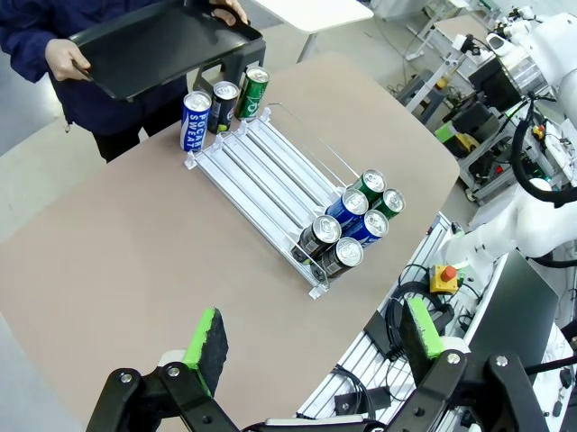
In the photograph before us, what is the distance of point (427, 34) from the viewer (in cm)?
347.2

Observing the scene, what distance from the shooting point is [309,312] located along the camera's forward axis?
605 millimetres

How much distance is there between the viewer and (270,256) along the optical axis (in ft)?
2.058

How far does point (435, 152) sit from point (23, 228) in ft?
3.642

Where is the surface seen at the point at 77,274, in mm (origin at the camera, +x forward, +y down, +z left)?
(489, 95, 371)

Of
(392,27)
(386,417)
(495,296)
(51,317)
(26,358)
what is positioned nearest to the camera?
(51,317)

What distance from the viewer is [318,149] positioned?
782mm

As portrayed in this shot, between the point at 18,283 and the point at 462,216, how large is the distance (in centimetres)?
255.3

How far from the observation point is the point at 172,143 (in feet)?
2.152

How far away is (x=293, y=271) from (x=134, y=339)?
322mm

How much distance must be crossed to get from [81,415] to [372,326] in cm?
68.4

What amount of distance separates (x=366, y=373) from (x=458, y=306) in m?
0.388

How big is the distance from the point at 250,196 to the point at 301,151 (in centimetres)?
18.8

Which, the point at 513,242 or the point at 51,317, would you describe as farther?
the point at 513,242

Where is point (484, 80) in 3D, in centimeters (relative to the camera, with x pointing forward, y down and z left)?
(41.3, -21.8, -30.7)

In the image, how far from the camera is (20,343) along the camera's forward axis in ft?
1.305

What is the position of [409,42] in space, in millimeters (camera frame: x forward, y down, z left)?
(3310, -2118, -1450)

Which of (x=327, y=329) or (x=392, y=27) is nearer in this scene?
(x=327, y=329)

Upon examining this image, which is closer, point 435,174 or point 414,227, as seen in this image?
point 414,227

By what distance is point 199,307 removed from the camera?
1.784ft

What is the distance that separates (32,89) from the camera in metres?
1.507

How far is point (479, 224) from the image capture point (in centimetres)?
212.8

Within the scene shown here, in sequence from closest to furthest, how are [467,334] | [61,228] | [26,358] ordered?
1. [61,228]
2. [467,334]
3. [26,358]
